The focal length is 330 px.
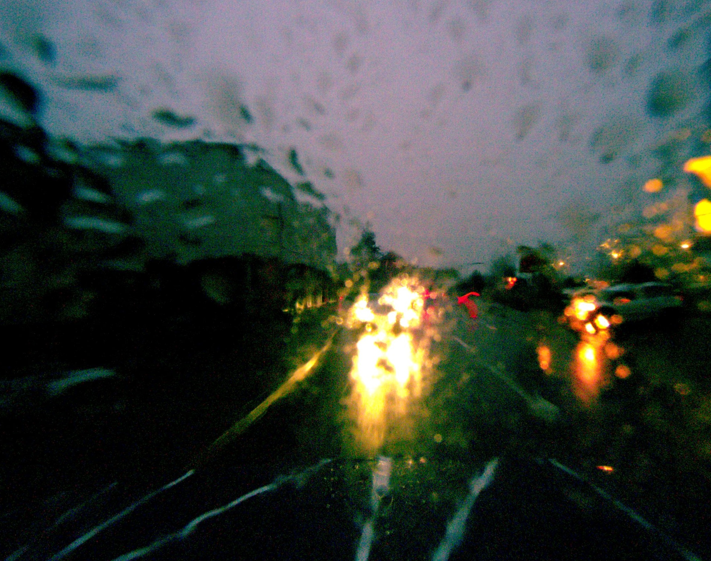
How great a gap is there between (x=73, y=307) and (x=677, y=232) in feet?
89.4

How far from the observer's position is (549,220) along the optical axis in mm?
18595

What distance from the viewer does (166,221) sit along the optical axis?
16.7 m

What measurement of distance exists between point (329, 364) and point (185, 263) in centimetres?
1312

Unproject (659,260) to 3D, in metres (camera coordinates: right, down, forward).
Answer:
(18.76, -1.26, 18.42)

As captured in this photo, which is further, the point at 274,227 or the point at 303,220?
the point at 303,220

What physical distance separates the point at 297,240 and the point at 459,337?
16577 millimetres

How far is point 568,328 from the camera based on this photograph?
12.0 m

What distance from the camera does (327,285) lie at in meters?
34.9

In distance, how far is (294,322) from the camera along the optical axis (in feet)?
52.3

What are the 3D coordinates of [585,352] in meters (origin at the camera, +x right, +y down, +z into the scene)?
(8.52, 2.66, 11.20)

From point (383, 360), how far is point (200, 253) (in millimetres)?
10465

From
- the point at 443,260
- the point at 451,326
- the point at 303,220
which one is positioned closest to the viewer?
the point at 303,220

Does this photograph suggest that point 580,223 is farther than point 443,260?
No

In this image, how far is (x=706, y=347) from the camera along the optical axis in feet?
26.3

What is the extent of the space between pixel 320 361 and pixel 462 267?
5137 cm

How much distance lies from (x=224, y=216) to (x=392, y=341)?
410 inches

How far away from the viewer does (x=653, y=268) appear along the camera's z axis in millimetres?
17316

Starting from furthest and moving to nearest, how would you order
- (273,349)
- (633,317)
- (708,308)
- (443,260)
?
(443,260) → (708,308) → (633,317) → (273,349)

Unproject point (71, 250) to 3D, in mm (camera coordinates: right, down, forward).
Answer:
(-6925, -707, 8799)

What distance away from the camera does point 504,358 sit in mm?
7645

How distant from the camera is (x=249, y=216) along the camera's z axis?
17558mm

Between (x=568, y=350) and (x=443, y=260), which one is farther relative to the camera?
(x=443, y=260)
